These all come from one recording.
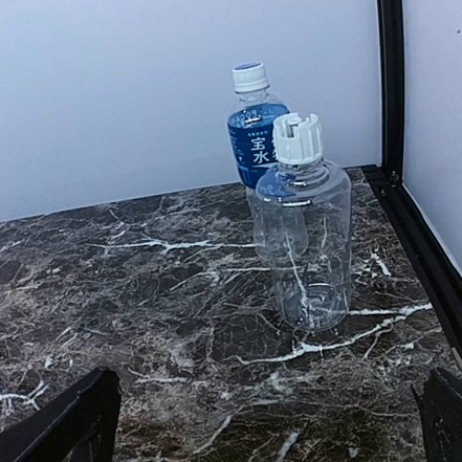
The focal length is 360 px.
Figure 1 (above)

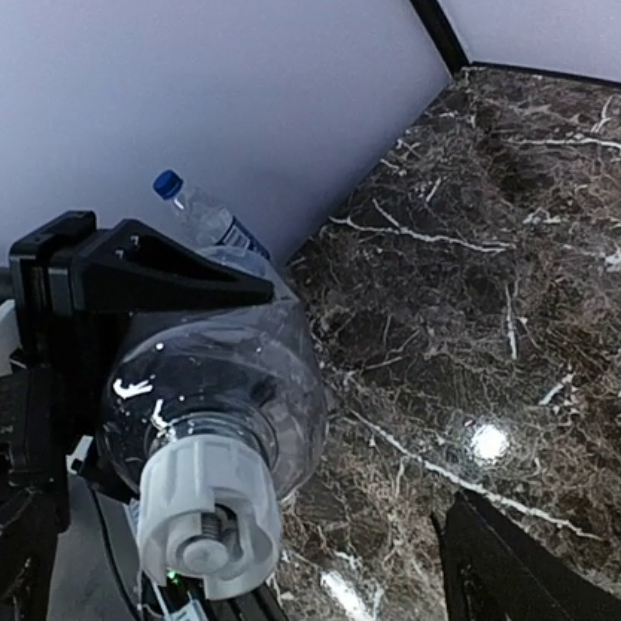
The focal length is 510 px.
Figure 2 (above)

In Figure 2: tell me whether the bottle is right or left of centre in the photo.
left
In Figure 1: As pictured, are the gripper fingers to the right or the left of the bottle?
left
